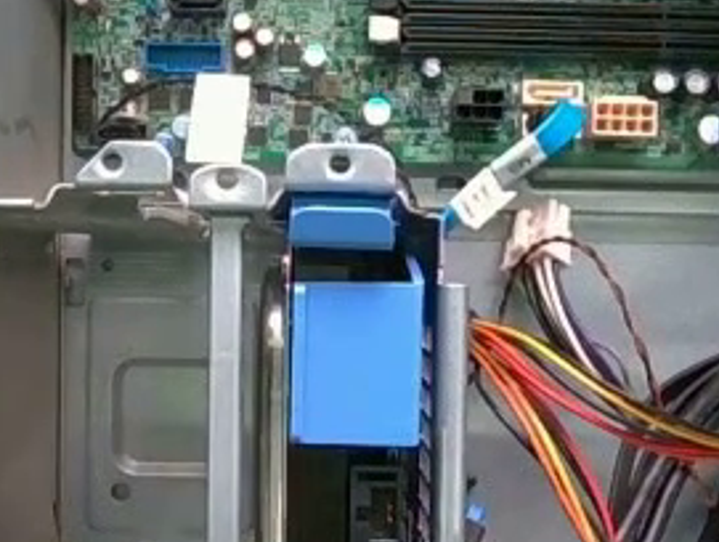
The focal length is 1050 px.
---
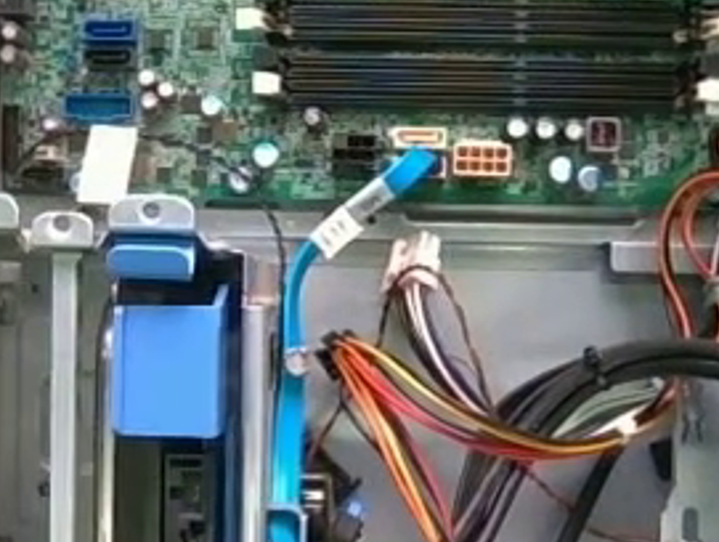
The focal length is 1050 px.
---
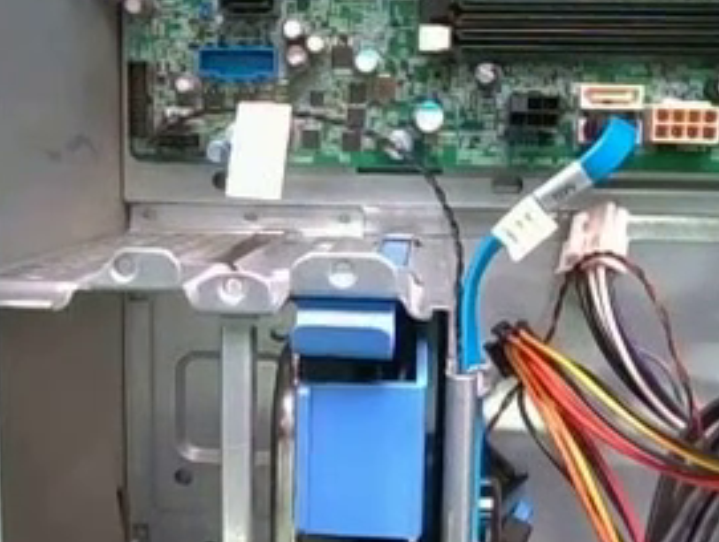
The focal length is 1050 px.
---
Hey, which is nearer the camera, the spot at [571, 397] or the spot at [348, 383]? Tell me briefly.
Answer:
The spot at [348, 383] is closer to the camera.
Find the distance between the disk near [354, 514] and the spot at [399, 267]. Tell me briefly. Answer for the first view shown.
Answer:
I'd say 41 mm.
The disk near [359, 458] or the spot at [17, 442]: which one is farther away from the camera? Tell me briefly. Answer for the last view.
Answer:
The spot at [17, 442] sits farther back.
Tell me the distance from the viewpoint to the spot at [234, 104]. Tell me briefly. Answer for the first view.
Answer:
The spot at [234, 104] sits about 249 mm away.
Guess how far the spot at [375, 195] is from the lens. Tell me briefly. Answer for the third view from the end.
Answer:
168 mm.
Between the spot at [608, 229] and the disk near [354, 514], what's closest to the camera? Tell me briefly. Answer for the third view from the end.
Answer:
The disk near [354, 514] is in front.
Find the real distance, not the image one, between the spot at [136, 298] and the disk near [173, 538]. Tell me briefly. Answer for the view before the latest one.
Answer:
Straight line: 49 mm.
